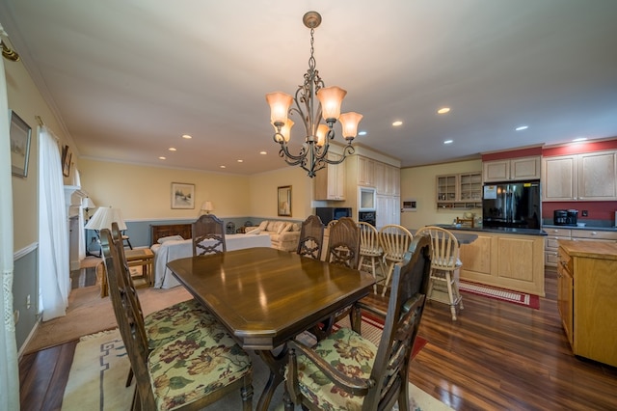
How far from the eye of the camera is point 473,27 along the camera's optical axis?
1.52 m

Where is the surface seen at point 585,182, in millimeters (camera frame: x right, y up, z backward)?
(5308, 434, -4203)

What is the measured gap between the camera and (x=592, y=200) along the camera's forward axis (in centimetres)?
417

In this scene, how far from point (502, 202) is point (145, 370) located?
609cm

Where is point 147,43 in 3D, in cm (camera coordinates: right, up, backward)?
(-125, 125, -169)

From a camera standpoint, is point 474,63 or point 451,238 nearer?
point 474,63

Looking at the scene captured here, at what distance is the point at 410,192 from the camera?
6648mm

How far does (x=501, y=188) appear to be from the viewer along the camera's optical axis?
183 inches

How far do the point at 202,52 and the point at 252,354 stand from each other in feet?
8.54

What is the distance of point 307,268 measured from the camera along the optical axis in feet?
6.04

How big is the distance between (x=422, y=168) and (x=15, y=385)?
750cm

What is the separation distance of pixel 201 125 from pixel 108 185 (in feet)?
14.3

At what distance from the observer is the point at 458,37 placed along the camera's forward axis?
1.61 meters

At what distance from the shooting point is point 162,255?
3.46 meters

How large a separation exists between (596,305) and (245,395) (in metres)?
2.72

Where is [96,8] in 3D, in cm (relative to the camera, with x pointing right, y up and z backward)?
(-134, 125, -139)

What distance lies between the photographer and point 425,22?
4.86ft

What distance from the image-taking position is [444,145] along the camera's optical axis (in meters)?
4.42

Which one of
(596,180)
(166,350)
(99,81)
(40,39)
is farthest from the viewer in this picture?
(596,180)

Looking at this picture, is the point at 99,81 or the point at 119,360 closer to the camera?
the point at 119,360

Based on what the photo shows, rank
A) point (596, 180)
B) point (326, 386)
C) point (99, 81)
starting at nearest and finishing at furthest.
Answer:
point (326, 386), point (99, 81), point (596, 180)

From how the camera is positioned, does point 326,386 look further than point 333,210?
No

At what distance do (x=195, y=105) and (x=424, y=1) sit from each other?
254 cm
